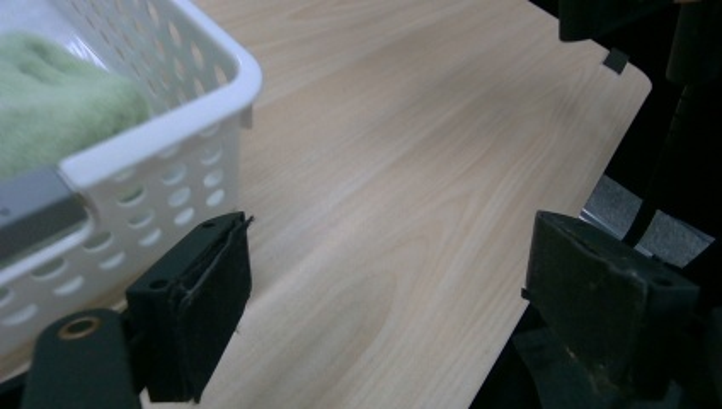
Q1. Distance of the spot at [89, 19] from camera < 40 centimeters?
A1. Yes.

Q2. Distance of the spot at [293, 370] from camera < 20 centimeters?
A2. Yes.

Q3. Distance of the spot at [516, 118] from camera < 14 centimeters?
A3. No.

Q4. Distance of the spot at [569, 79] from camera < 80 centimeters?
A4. Yes.

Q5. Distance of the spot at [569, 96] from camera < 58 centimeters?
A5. Yes.

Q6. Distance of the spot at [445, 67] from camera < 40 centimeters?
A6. Yes.

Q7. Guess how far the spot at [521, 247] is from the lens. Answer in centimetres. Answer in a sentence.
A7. It's roughly 21.7 centimeters from the lens.

